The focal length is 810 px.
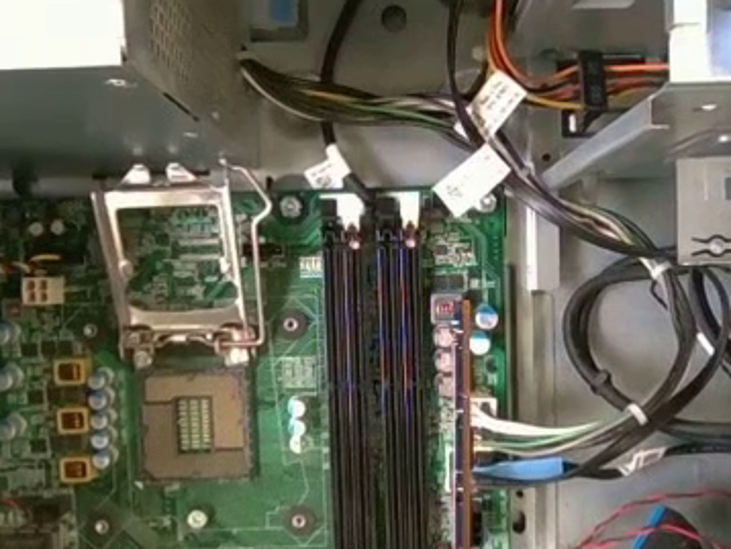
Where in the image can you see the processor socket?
[199,425]

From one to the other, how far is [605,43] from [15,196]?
0.224m

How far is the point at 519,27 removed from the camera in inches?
10.57

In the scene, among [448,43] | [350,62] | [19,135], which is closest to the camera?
[19,135]

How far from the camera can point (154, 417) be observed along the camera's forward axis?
303 millimetres

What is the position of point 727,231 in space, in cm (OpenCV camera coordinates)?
(11.7, -1.4, 25.6)

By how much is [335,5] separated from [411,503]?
7.46 inches

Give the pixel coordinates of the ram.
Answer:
(462, 454)

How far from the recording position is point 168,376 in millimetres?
303

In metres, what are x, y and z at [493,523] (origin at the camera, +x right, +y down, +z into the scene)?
(0.049, 0.095, 0.301)

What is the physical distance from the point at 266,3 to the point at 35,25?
0.164 m

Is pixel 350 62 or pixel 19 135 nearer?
pixel 19 135

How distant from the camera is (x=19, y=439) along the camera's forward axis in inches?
12.07

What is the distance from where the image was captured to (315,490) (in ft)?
0.994

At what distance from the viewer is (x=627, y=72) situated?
0.945 ft

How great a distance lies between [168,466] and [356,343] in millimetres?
85

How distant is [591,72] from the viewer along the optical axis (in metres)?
0.280

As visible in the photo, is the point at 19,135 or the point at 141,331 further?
the point at 141,331

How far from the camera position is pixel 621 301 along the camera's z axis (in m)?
0.313
